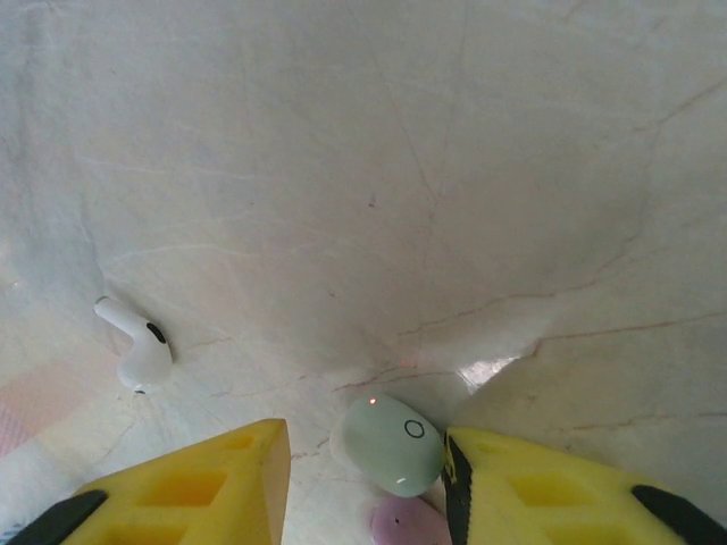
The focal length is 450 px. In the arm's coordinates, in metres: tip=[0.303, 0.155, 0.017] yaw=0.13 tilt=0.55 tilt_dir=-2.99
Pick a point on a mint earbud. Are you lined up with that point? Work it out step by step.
Mint earbud: at (395, 439)
Going straight down, the gripper lands at: (365, 442)
Error right in the image: about 0.008 m
Error up in the image: about 0.006 m
Image right, in the arm's axes = (cos(yaw), sin(yaw)) = (cos(0.13), sin(0.13)) = (0.992, 0.130)
Image up, in the arm's axes = (-sin(yaw), cos(yaw)) = (-0.130, 0.992)
Move = error right * image right + error up * image up = 0.008 * (0.992, 0.130) + 0.006 * (-0.130, 0.992) = (0.007, 0.007) m
Target = tip + move = (0.303, 0.155) + (0.007, 0.007) = (0.310, 0.162) m
Length of the move = sqrt(0.007^2 + 0.007^2) = 0.010 m
Lined up (within 0.02 m)? 0.010 < 0.02, so yes
